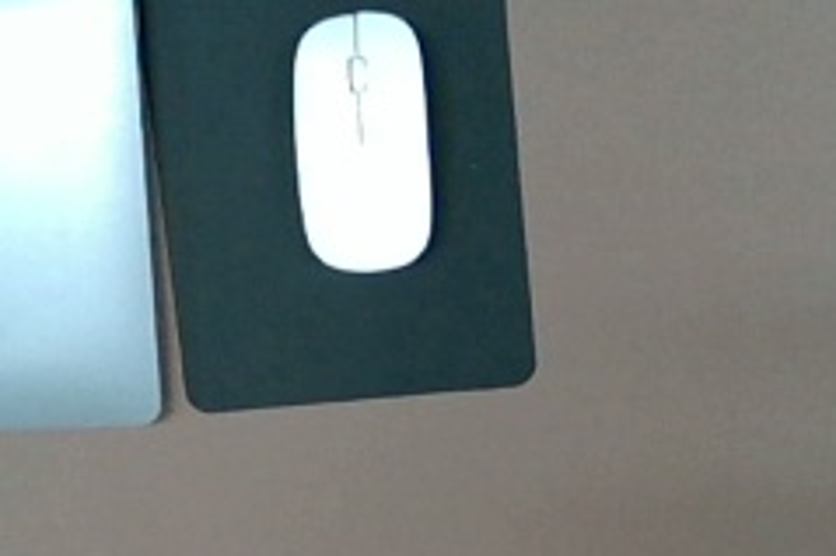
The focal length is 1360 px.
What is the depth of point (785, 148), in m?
0.600
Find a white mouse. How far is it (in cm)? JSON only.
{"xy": [358, 68], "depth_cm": 59.1}
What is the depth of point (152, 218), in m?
0.619
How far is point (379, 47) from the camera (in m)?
0.590
